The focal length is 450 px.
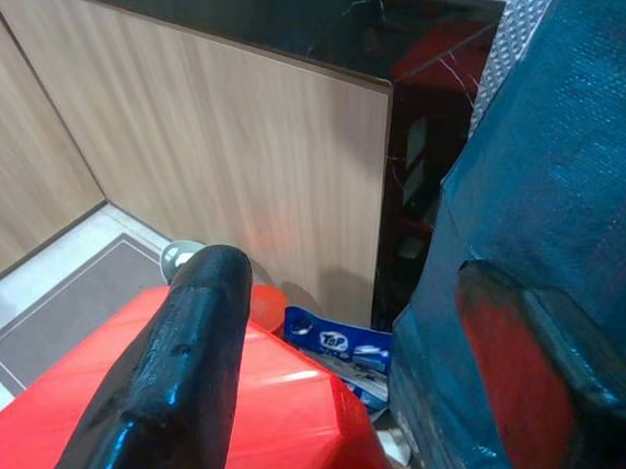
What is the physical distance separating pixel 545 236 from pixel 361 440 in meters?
0.205

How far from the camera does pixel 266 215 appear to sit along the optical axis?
2.496ft

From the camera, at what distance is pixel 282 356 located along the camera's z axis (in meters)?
0.361

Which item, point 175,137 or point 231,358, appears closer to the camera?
point 231,358

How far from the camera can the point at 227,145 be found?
69.0 centimetres

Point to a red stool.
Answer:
[281, 412]

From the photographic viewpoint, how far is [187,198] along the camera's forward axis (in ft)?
2.995

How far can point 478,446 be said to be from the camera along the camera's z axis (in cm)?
41.9

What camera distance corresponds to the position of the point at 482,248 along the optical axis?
0.332 meters

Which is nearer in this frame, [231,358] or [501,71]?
[231,358]

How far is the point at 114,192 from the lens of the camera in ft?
3.915

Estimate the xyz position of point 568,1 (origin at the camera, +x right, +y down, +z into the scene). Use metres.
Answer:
(0.130, -0.119, 0.215)

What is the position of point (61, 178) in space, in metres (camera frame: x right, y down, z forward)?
(-0.653, -0.146, 1.135)

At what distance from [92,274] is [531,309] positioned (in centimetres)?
121.5

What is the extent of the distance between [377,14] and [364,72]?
0.062 metres

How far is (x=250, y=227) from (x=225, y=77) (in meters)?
0.317

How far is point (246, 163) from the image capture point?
2.259 feet

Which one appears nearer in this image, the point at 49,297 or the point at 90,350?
the point at 90,350
